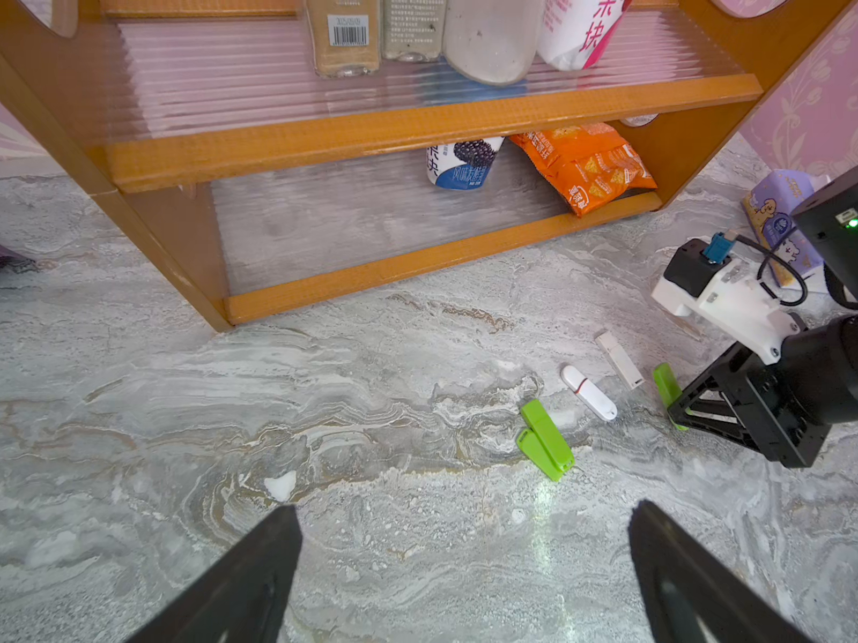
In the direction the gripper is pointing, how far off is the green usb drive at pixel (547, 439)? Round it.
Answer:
6 inches.
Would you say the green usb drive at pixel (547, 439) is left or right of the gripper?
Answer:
Right.
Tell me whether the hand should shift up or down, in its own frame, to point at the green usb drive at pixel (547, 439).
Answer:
Down.
